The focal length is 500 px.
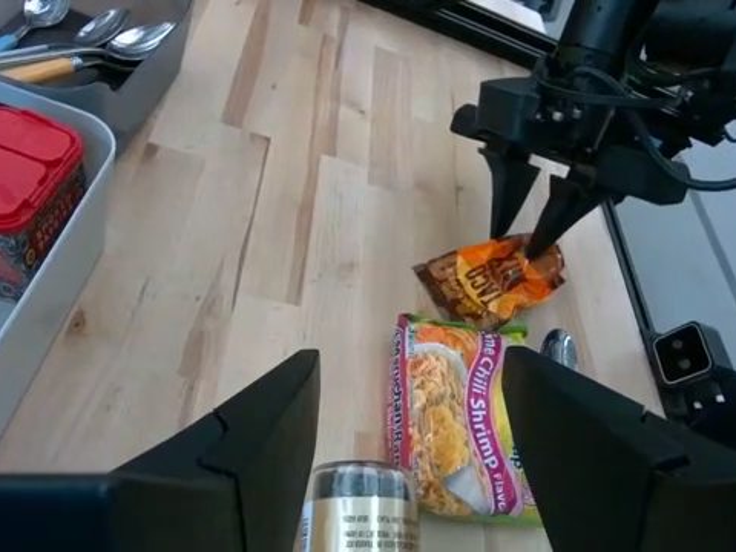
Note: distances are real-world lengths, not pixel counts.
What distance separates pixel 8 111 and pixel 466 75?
0.49 metres

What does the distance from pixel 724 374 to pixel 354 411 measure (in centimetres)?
29.6

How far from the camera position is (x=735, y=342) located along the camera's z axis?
1.95 m

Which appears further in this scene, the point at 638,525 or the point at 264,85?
the point at 264,85

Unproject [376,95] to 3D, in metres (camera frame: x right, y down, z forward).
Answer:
(0.008, -0.183, 0.506)

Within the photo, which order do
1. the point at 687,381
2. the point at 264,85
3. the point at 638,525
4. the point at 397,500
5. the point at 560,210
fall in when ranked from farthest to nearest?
1. the point at 264,85
2. the point at 687,381
3. the point at 560,210
4. the point at 397,500
5. the point at 638,525

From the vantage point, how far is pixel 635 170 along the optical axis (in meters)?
0.32

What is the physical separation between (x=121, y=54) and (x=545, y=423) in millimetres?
412

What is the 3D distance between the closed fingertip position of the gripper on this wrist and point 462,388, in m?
0.21

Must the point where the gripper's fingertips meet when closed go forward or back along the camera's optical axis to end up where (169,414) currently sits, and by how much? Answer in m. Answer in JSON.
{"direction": "forward", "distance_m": 0.166}

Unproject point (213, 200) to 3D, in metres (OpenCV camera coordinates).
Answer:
(-0.113, -0.056, 0.364)

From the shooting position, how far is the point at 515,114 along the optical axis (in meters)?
0.32

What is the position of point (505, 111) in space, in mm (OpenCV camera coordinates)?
(91, -110, 331)

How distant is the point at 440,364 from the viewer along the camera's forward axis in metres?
0.31

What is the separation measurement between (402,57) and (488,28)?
0.17 metres

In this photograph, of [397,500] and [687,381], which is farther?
[687,381]

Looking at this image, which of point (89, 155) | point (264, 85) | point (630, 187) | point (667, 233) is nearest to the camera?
point (89, 155)

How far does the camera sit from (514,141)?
13.23 inches

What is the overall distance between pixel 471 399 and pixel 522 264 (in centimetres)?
14.7

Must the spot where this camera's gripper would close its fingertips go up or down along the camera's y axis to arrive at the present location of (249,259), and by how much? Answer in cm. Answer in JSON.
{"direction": "up", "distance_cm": 3.1}

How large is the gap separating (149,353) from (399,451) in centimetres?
15.8

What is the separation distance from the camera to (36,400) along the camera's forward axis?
25.5 cm

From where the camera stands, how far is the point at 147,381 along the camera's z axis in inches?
11.06

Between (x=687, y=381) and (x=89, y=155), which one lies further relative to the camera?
(x=687, y=381)

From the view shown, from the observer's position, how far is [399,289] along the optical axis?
15.08 inches

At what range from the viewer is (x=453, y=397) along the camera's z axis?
0.30 m

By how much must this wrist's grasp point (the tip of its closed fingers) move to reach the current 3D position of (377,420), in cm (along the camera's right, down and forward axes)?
(-0.4, 7.3, 20.9)
